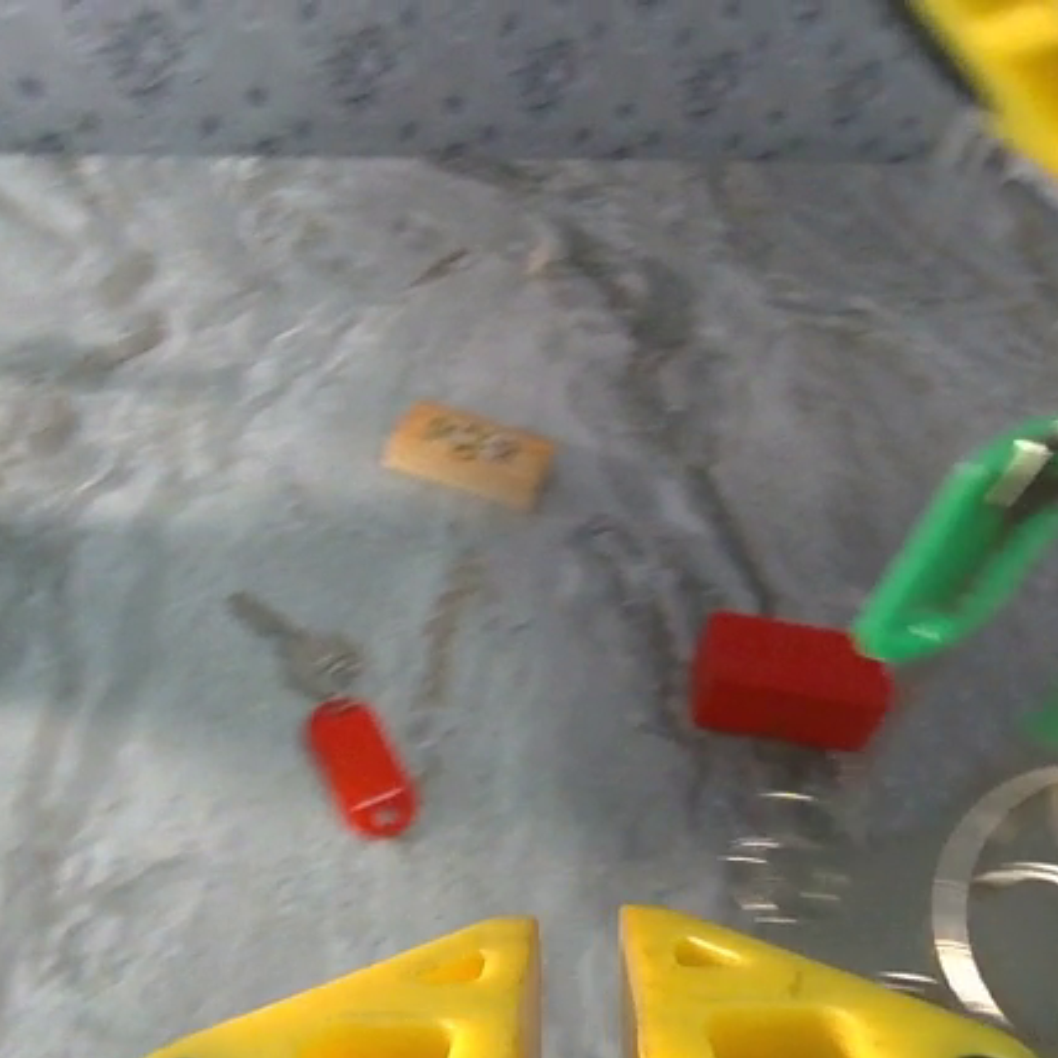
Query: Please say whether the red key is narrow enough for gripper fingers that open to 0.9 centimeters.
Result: no
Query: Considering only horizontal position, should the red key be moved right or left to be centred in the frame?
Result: right
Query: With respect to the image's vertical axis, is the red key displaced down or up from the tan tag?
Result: down
